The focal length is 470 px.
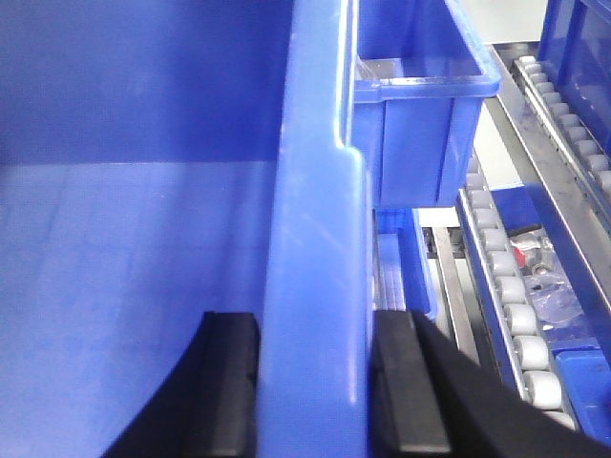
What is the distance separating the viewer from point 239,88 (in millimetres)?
249

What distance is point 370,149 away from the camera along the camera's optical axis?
0.498 m

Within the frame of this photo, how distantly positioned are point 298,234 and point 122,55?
20.3 centimetres

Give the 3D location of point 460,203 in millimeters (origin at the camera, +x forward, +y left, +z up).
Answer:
(588, -193, 11)

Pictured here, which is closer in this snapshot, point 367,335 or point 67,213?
point 367,335

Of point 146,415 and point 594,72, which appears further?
point 594,72

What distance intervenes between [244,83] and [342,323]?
0.599 feet

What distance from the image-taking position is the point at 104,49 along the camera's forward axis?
25.3cm

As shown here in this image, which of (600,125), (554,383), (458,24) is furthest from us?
(600,125)

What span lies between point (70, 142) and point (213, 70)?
10.8 centimetres

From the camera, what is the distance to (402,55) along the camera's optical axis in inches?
32.44

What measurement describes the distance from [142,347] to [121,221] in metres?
0.082

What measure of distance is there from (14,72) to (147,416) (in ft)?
0.799

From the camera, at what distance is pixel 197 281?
283mm

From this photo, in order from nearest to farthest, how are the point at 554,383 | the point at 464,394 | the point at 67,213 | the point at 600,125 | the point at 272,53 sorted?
the point at 464,394, the point at 272,53, the point at 67,213, the point at 554,383, the point at 600,125

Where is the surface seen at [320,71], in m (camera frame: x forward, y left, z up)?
(0.115, -0.004, 0.035)

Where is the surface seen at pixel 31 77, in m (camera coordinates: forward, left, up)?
(0.258, 0.149, 0.073)

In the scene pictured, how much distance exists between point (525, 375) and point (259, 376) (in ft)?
1.296

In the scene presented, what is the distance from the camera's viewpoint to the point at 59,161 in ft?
0.980

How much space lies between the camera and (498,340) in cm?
47.8

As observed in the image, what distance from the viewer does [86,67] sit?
258 millimetres

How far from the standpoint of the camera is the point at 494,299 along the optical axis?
18.88 inches

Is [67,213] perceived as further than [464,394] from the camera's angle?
Yes
